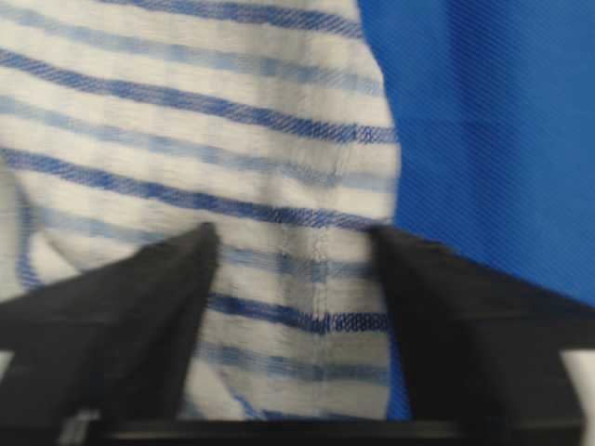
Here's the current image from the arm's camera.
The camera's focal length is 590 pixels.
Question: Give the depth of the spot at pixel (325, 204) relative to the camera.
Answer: About 6.2in.

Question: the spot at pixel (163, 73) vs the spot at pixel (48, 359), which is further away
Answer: The spot at pixel (163, 73) is the more distant one.

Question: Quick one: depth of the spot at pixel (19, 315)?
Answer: Its depth is about 3.8in.

